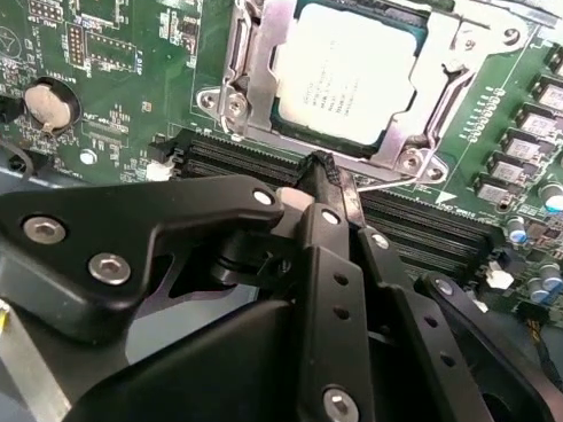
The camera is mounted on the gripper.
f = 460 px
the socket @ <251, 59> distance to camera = 6 in
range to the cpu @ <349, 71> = 6 in
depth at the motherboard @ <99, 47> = 7 in
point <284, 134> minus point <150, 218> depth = 4 in
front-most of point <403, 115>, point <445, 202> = Point <403, 115>
